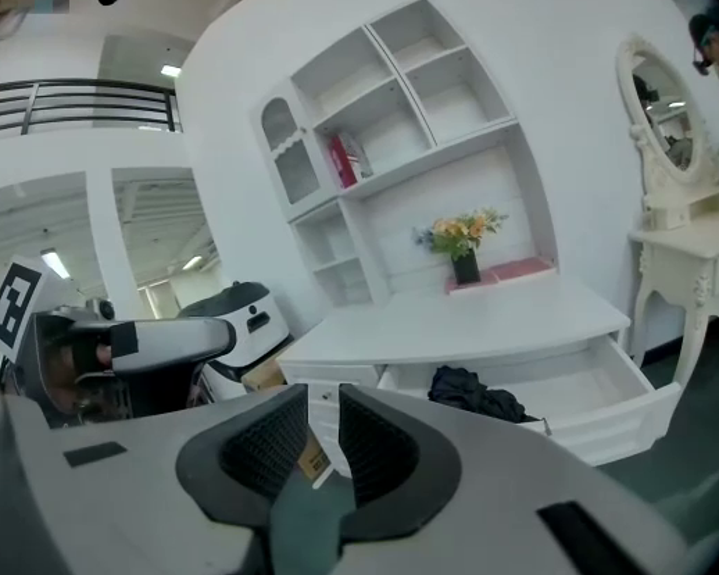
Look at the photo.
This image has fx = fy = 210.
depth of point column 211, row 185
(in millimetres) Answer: 1434 millimetres
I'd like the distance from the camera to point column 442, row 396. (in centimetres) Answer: 43.0 centimetres
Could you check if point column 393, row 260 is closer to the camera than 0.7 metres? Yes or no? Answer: no
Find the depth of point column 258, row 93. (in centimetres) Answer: 99.4 centimetres
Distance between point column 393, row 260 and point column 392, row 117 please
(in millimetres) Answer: 702 millimetres
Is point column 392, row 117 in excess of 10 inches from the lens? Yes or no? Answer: yes
